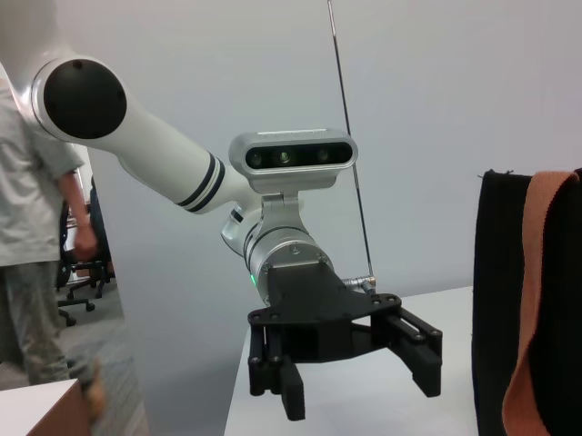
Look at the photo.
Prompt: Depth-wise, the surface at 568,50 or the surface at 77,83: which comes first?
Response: The surface at 77,83

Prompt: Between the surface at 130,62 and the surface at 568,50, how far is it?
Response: 61.4 cm

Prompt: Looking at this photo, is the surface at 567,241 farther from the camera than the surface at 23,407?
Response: No

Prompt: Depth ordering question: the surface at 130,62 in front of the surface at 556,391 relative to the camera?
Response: No

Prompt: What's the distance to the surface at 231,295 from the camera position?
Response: 83.8 cm

